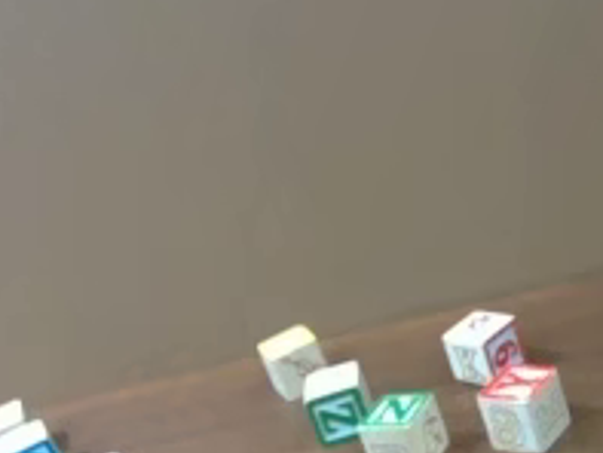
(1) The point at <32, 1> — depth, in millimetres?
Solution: 621 millimetres
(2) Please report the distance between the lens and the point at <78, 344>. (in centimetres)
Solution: 70.2 centimetres
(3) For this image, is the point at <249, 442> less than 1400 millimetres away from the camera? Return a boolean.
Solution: true
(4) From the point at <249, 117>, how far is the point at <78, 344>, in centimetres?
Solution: 20.3 centimetres
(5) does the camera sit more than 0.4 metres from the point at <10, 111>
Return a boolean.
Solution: true
